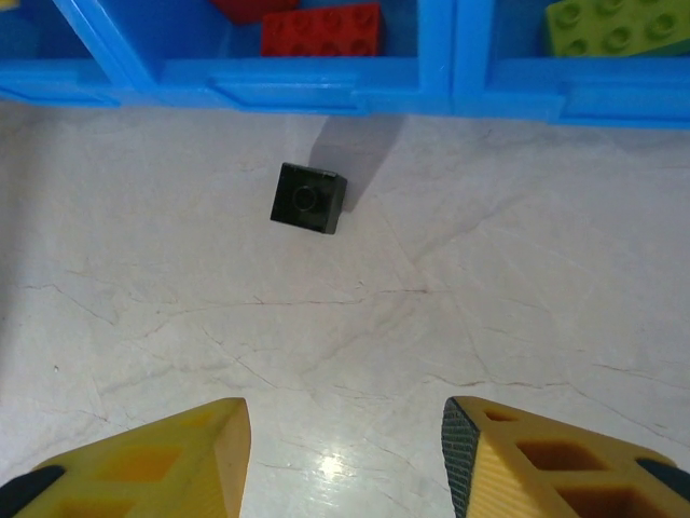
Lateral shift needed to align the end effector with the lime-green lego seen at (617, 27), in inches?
Probably 4.5 inches to the right.

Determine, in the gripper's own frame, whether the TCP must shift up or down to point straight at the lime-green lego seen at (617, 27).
Move the gripper up.

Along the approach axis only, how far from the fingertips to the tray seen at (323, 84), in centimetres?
Estimated 13.1 centimetres.

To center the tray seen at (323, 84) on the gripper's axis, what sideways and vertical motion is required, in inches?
You'd move 0.4 inches to the left and 2.4 inches up.

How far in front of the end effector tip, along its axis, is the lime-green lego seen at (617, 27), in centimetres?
Close to 13.4 centimetres.

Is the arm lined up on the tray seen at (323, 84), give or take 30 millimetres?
No

